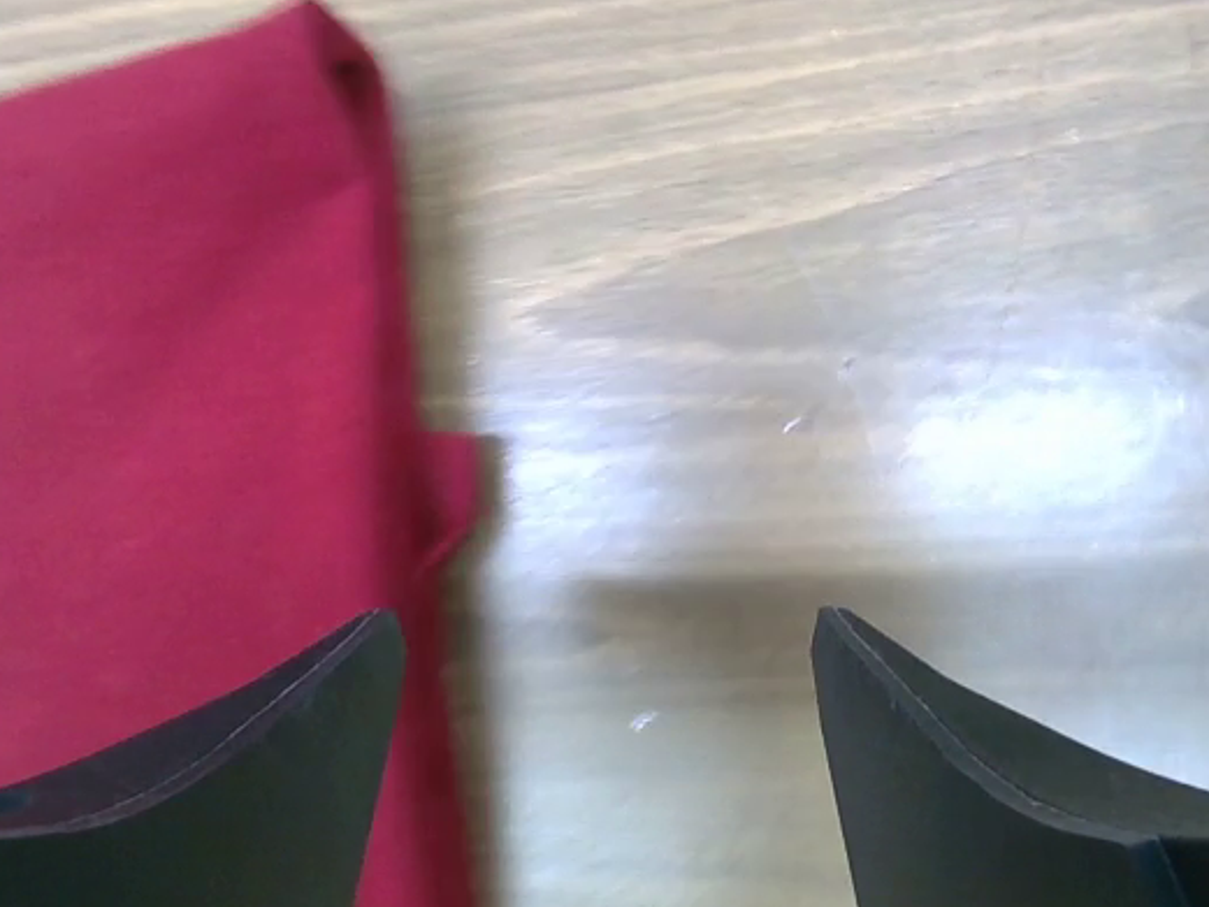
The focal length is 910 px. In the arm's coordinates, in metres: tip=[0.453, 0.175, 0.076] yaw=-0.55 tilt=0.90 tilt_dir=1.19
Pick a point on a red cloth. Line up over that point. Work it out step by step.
Red cloth: at (165, 465)
Where the gripper would land: (665, 601)
Error right in the image ~ -0.115 m
Error up in the image ~ 0.033 m
Image right, in the arm's axes = (cos(yaw), sin(yaw)) = (cos(-0.55), sin(-0.55)) = (0.853, -0.523)
Image up, in the arm's axes = (-sin(yaw), cos(yaw)) = (0.523, 0.853)
Move = error right * image right + error up * image up = -0.115 * (0.853, -0.523) + 0.033 * (0.523, 0.853) = (-0.081, 0.088) m
Target = tip + move = (0.453, 0.175) + (-0.081, 0.088) = (0.372, 0.263) m
Length of the move = sqrt((-0.081)**2 + 0.088**2) = 0.120 m
Lined up to begin with (within 0.02 m)? 0.120 >= 0.02, so no
